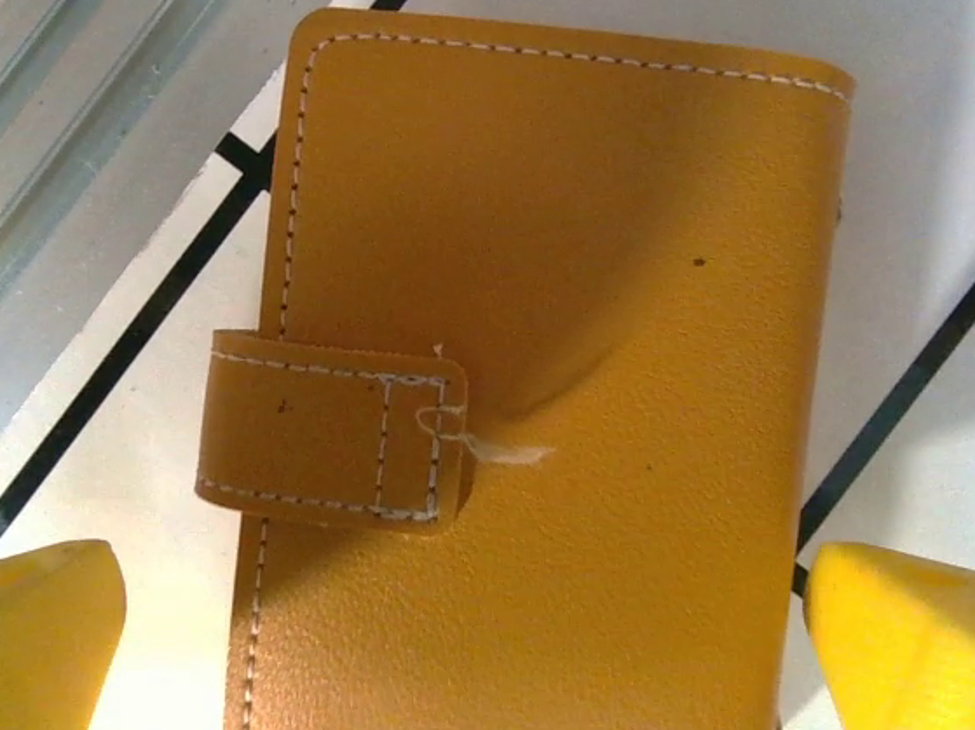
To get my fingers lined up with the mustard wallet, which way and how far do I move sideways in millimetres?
12 mm to the right

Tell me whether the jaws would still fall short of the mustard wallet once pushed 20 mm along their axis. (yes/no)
No

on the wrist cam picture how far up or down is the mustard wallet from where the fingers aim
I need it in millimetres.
33 mm up

